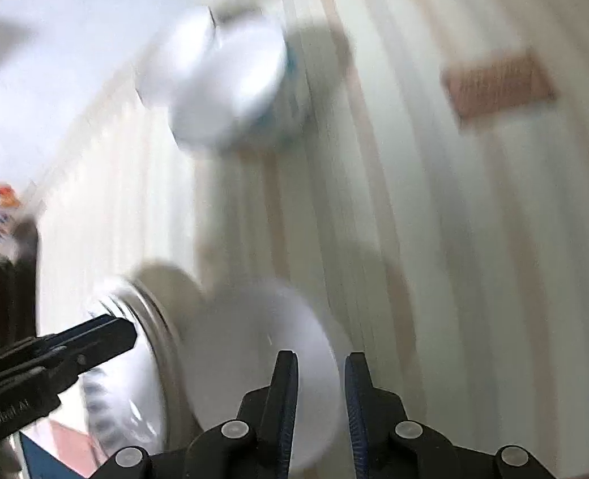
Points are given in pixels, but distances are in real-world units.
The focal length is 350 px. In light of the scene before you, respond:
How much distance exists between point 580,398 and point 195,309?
0.938 ft

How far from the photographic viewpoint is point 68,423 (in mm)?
431

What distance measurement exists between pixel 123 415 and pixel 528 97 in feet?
1.39

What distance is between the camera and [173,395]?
240 mm

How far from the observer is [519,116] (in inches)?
6.70

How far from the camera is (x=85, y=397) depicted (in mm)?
303

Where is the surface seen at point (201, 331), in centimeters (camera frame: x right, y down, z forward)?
(-4.7, 4.5, 16.8)

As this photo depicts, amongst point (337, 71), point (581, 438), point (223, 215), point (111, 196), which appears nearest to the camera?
point (581, 438)

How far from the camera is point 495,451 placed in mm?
144

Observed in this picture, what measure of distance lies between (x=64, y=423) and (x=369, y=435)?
24.18 inches

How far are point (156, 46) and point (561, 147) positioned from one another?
14.98 inches

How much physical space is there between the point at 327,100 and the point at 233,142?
0.08m

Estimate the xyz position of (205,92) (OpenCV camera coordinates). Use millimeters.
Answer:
(-71, -116, 255)

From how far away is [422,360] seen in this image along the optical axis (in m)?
0.18

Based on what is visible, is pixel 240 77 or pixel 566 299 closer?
pixel 566 299

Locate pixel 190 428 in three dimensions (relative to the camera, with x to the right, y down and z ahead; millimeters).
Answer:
(-86, 147, 241)

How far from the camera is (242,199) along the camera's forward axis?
0.28 metres

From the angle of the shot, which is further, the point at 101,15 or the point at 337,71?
the point at 101,15

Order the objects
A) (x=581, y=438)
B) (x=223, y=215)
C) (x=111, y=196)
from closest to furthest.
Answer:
(x=581, y=438) < (x=223, y=215) < (x=111, y=196)

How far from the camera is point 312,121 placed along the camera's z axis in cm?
25.2

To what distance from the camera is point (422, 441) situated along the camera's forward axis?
63mm

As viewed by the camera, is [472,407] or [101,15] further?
[101,15]

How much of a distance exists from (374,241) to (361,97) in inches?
4.14
